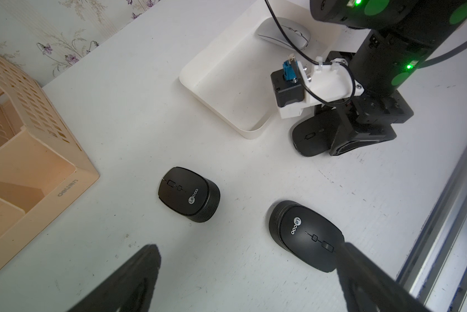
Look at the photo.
The displacement taking the storage box located at column 39, row 168 to the silver mouse located at column 297, row 31, expressed in the camera's left/right, up/down and forward/back, is 425mm right, 246mm up and 81mm forward.
In this photo, the way the black mouse located at column 302, row 231 must go, left or right, to reach the storage box located at column 39, row 168 is left.
Toward the storage box located at column 39, row 168, the black mouse located at column 302, row 231 must move in the image in this vertical direction: up.
